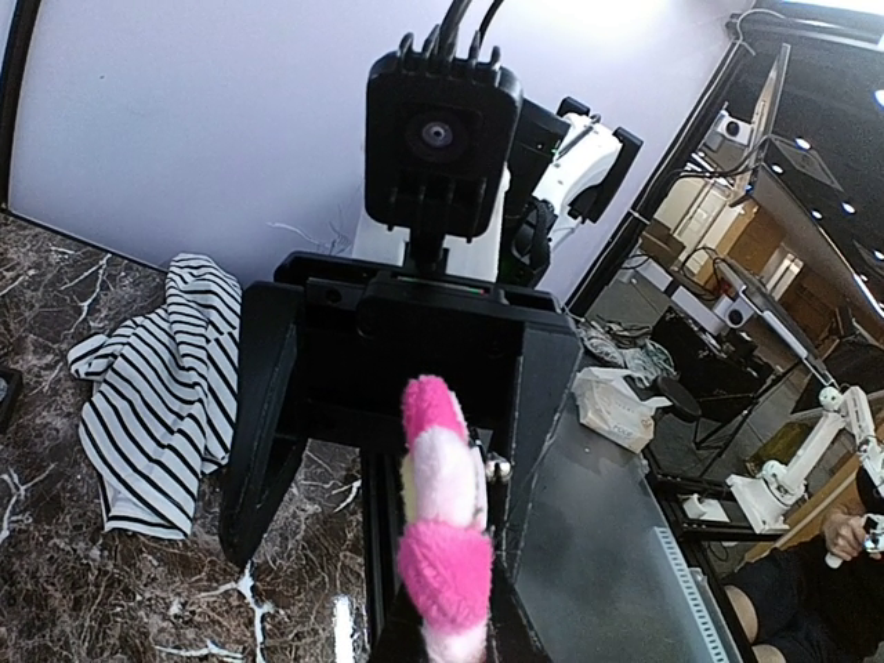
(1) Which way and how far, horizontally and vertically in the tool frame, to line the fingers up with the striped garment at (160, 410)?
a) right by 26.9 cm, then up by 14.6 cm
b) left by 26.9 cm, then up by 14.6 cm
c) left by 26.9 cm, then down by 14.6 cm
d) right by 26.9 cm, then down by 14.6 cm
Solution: c
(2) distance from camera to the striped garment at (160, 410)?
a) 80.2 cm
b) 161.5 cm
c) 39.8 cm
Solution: c
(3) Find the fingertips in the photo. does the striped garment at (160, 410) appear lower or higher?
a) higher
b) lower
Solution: a
